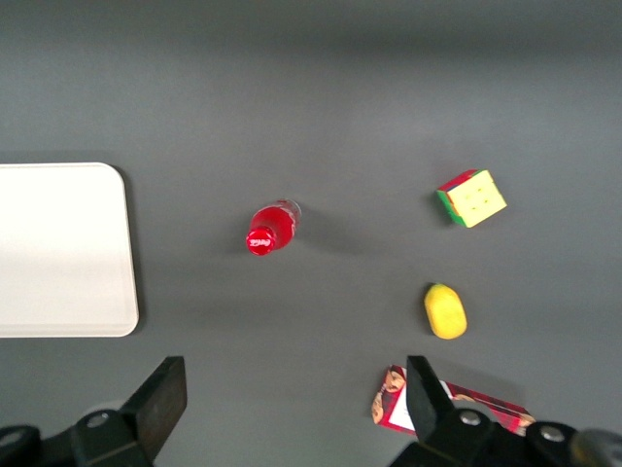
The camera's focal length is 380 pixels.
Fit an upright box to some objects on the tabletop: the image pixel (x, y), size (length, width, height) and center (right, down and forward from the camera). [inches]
red bottle: [275, 225]; [1.8, 1.7, 7.2]; [-1.5, -0.6, 18.0] in
yellow mango: [445, 311]; [3.0, 1.9, 1.9]; [7.6, 4.3, 21.4] in

